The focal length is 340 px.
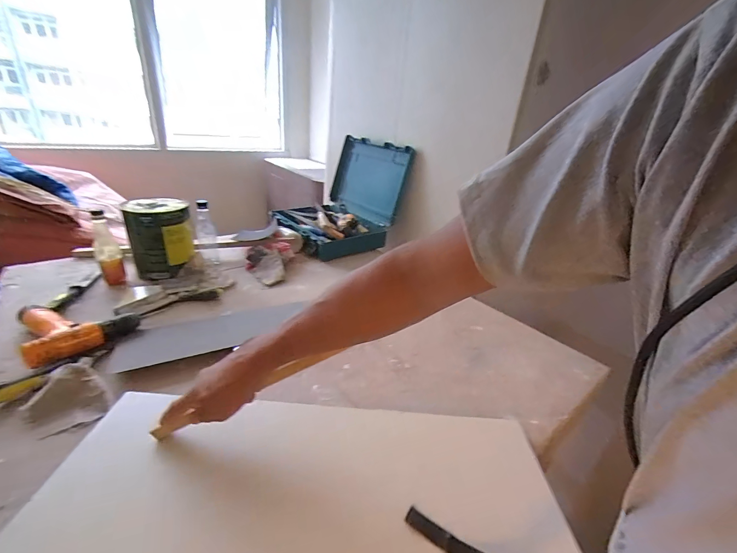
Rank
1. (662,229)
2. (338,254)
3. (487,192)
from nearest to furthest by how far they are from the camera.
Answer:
(662,229) < (487,192) < (338,254)

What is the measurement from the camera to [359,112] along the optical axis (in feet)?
4.649

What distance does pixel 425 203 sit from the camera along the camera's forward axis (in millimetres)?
1288

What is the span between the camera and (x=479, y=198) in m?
0.277

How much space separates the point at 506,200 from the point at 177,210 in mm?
900

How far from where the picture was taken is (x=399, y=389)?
0.649 metres

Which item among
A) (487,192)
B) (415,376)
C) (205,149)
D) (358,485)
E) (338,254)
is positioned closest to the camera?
(487,192)

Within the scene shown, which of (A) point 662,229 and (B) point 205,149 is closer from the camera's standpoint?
(A) point 662,229

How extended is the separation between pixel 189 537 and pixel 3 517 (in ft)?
0.760

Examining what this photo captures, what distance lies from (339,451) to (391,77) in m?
1.306

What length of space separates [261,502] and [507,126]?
4.296 feet

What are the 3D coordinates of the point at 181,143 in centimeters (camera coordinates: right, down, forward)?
(-119.8, -85.1, 215.4)

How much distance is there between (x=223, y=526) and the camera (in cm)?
42.9

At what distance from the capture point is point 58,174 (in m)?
1.595

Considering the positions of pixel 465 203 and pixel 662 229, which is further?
pixel 465 203

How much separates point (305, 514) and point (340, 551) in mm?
64

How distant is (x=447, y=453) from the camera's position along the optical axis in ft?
1.793

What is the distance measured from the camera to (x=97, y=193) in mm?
1673

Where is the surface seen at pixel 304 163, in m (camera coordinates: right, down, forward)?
(-0.502, -0.889, 2.645)

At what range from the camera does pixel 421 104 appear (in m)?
1.468

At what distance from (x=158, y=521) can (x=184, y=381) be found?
0.238 m

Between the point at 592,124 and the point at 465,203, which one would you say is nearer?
the point at 592,124

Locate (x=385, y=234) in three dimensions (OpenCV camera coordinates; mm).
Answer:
(63, -157, 1264)
